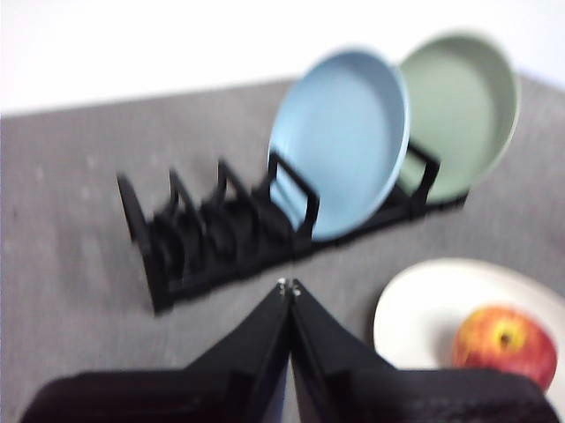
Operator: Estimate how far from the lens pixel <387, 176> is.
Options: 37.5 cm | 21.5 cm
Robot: 37.5 cm
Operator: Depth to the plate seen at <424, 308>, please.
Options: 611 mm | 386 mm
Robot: 386 mm
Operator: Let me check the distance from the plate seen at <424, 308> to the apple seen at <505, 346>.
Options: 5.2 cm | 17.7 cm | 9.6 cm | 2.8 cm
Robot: 9.6 cm
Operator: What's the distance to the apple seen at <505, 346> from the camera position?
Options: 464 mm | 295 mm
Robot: 295 mm
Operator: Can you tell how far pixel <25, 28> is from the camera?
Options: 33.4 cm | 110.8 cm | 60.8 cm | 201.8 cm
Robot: 60.8 cm
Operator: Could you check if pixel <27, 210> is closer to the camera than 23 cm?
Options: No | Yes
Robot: No
